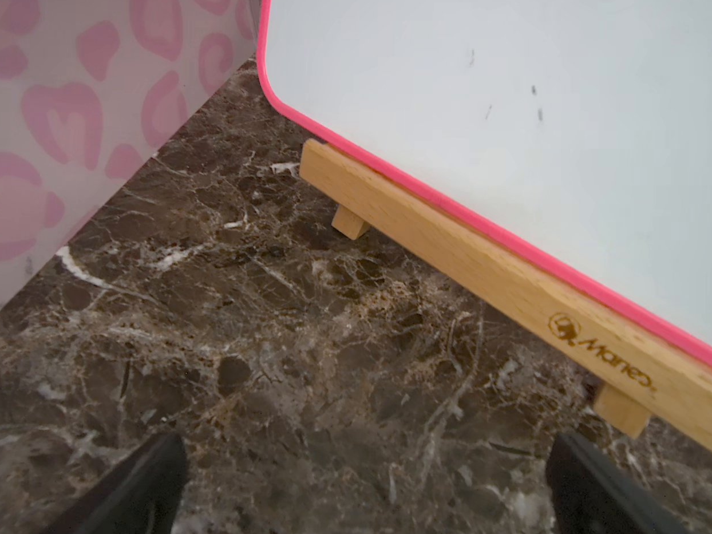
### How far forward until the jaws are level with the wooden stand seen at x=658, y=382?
The approach depth from the fingertips to the wooden stand seen at x=658, y=382 is about 2.9 cm.

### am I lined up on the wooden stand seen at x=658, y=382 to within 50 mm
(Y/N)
N.

